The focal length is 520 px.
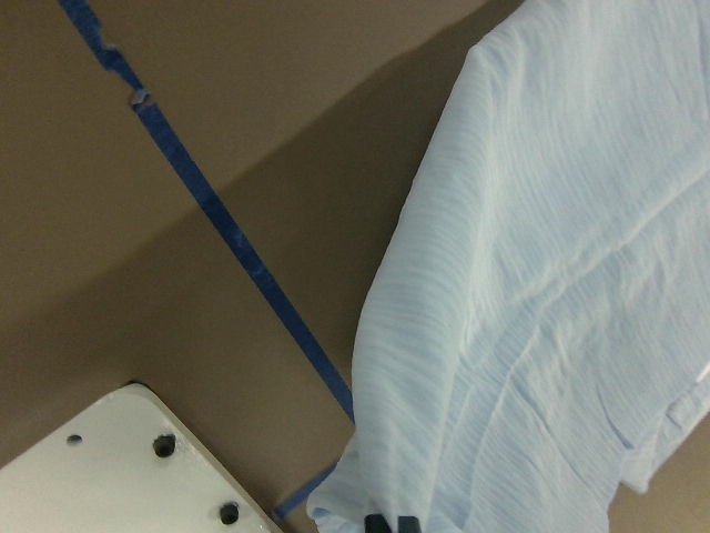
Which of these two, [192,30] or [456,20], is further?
[456,20]

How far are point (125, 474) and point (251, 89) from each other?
0.689 ft

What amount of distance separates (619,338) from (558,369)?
56 mm

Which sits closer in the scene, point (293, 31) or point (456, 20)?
point (293, 31)

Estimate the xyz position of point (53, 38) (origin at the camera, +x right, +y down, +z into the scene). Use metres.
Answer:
(-0.131, -0.100, 0.222)

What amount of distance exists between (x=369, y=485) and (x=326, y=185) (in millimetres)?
161

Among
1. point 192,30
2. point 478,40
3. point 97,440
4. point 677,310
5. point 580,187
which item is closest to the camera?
point 192,30

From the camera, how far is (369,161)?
0.283 metres

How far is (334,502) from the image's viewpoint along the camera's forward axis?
0.587 feet

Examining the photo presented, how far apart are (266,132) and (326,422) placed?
172mm

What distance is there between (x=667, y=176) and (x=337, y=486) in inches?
12.36

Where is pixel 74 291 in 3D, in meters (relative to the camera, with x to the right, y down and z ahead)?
(-0.135, 0.011, 0.248)

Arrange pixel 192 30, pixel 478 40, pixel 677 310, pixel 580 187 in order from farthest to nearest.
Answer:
pixel 677 310 > pixel 580 187 > pixel 478 40 > pixel 192 30

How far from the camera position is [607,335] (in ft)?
1.202

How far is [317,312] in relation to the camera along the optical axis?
29.4 centimetres

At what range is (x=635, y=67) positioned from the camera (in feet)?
1.063

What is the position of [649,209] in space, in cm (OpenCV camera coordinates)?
(20.3, -4.2, 35.6)

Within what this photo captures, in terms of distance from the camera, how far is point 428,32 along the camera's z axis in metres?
0.278

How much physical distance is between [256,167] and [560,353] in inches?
9.33

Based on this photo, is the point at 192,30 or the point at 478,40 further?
the point at 478,40

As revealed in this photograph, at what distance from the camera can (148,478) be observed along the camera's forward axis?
27.6cm

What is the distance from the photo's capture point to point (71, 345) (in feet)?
0.828

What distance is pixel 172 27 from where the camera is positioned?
237 mm
